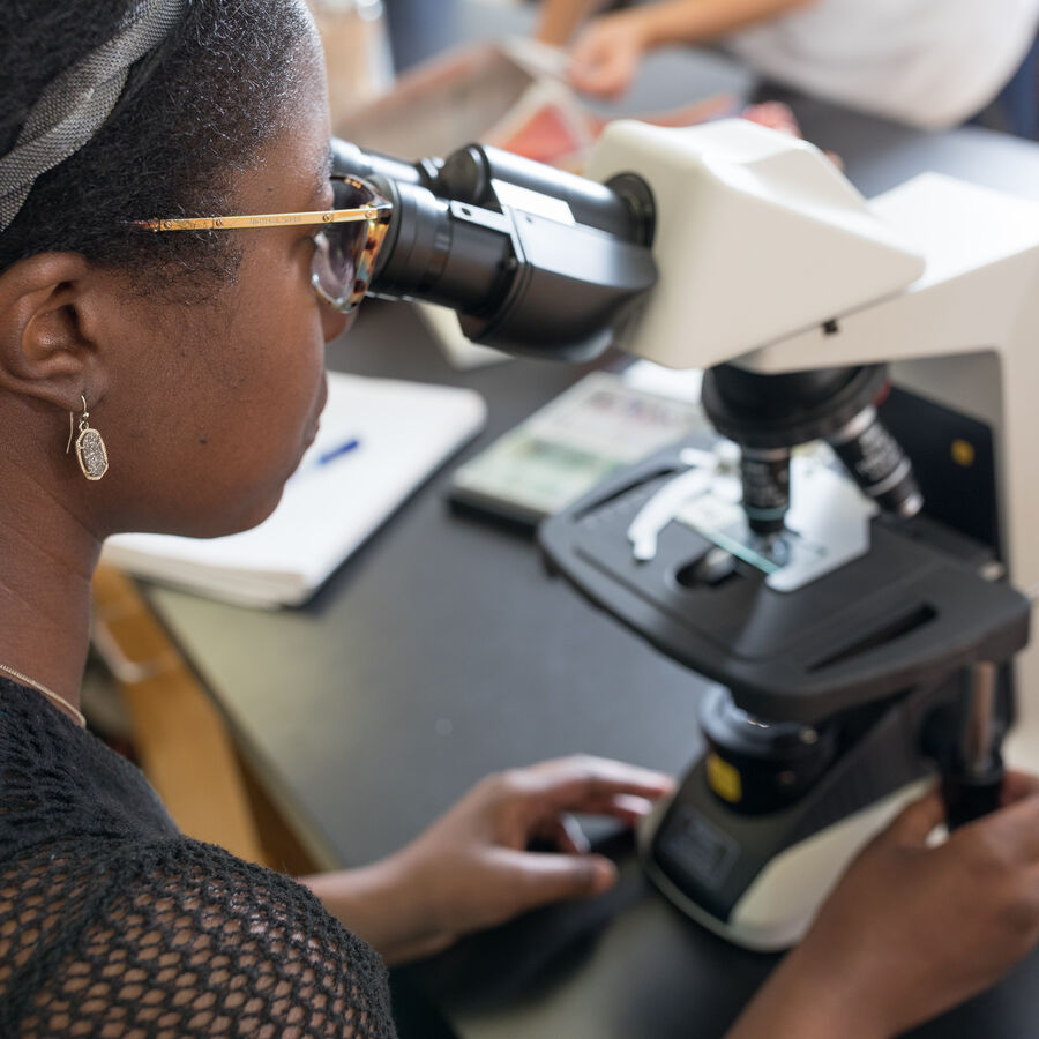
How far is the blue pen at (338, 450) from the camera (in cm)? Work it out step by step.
Opposite edges: (316, 462), (360, 440)
Physical size across the view ≈ 5.5 cm
Size in pixels = sqrt((360 - 316)^2 + (462 - 440)^2) = 49 px
Focal length ≈ 1150 px
Depth = focal length * physical size / size in pixels = 1150 * 5.5 / 49 = 129.1 cm
